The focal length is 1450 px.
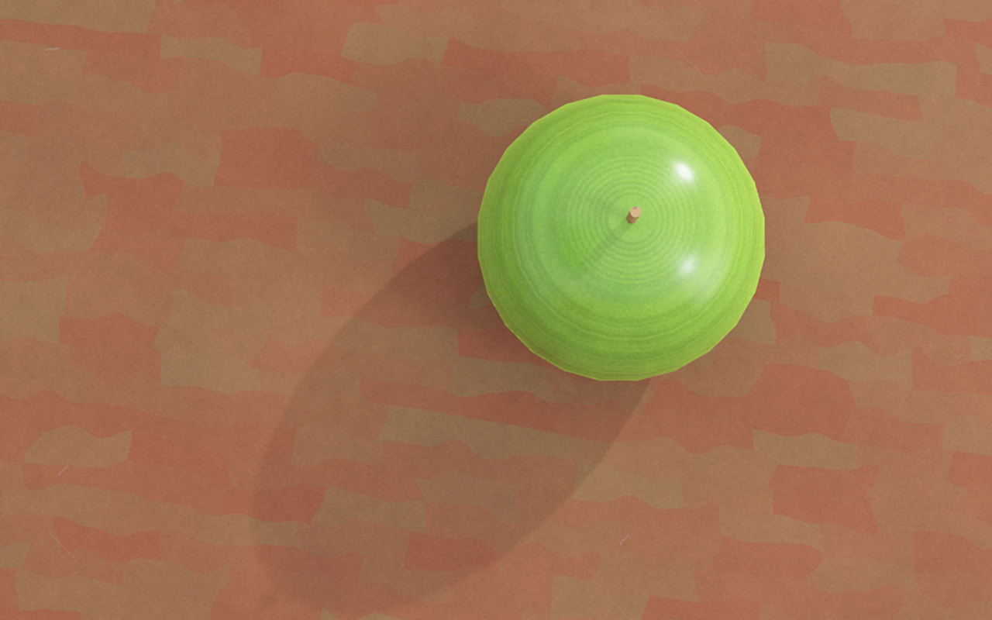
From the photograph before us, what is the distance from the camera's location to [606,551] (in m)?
0.398

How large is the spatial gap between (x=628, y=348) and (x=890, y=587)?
0.369 ft

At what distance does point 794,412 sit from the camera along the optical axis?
401 millimetres

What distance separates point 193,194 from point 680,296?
146 millimetres

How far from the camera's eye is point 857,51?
41.0cm

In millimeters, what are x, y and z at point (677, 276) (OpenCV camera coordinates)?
(42, -8, 339)

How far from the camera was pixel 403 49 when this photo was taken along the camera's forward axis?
41.0 cm

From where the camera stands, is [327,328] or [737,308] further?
[327,328]

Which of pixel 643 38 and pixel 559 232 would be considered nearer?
pixel 559 232

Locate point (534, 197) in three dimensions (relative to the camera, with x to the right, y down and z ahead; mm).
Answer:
(9, -27, 345)

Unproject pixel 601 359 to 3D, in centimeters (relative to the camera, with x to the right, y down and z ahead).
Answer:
(2.5, 1.2, 35.2)

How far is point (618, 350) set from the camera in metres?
0.348

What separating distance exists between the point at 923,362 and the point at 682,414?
0.224 ft

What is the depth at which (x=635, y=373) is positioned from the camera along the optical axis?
1.178 feet

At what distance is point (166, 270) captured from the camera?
0.405 meters

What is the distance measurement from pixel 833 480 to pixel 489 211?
0.125m

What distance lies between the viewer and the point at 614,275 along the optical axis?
0.338m

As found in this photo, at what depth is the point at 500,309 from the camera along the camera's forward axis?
364mm

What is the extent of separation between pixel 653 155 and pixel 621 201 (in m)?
0.014

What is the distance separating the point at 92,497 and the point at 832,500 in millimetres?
203

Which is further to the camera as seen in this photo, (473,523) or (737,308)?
(473,523)
